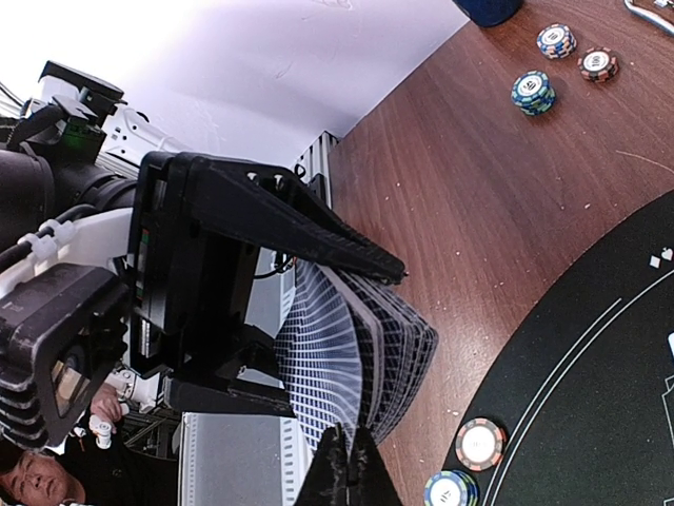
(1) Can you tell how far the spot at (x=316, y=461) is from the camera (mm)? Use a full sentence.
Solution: Along the camera's viewing axis, the spot at (x=316, y=461) is 72 mm out.
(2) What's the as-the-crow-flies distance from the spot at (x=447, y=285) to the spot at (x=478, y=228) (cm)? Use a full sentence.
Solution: The Euclidean distance from the spot at (x=447, y=285) to the spot at (x=478, y=228) measures 5.9 cm.
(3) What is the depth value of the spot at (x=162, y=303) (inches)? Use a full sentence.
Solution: The range from the camera to the spot at (x=162, y=303) is 4.9 in.
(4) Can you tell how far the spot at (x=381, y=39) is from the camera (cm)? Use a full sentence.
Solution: The camera is separated from the spot at (x=381, y=39) by 52.0 cm.
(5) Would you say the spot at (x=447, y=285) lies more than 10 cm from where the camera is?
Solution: yep
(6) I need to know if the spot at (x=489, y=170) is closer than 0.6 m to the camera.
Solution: yep
